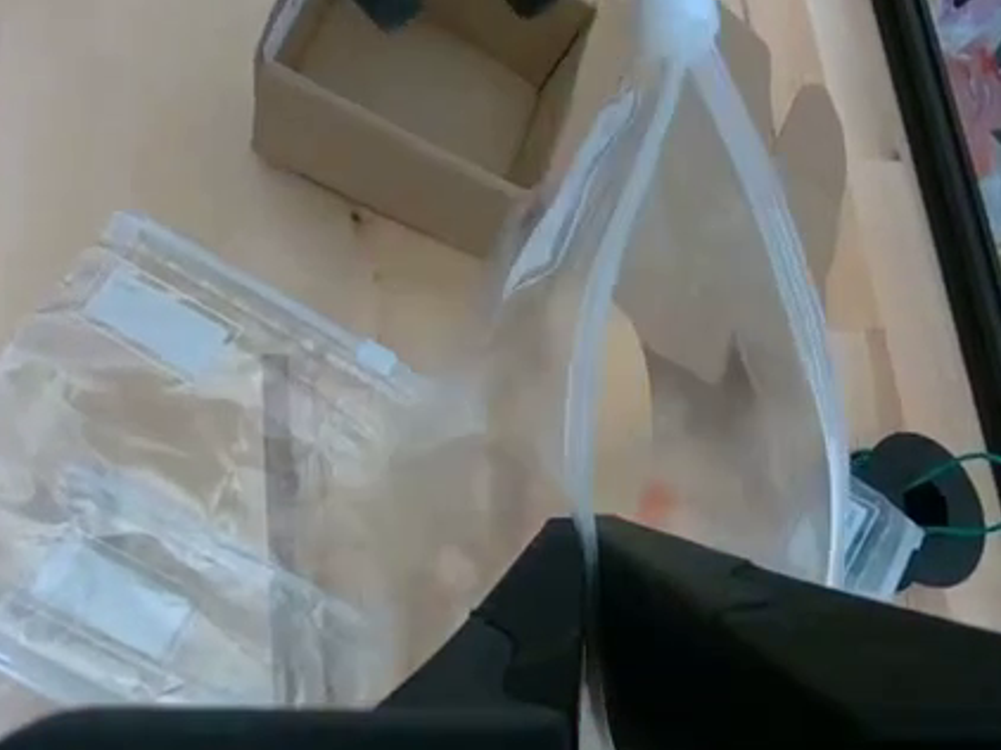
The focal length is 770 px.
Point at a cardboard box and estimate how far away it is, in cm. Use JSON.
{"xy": [463, 124], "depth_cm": 33.3}
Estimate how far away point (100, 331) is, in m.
0.264
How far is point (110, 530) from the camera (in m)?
0.249
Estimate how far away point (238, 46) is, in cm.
30.9
